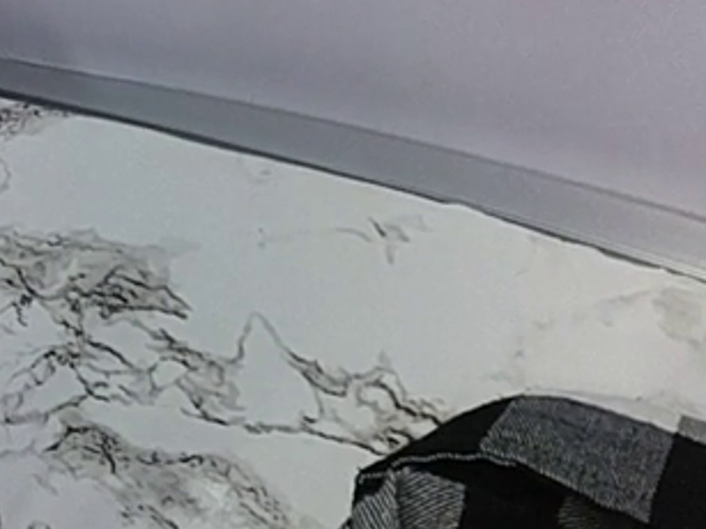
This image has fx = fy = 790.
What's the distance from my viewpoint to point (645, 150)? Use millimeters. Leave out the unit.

223

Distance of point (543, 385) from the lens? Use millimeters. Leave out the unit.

200

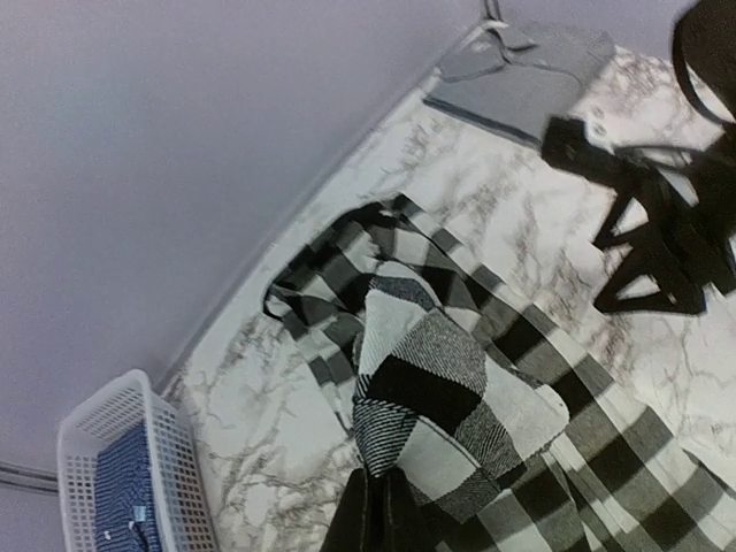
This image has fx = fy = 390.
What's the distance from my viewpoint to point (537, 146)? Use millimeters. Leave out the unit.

441

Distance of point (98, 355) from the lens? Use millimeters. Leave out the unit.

449

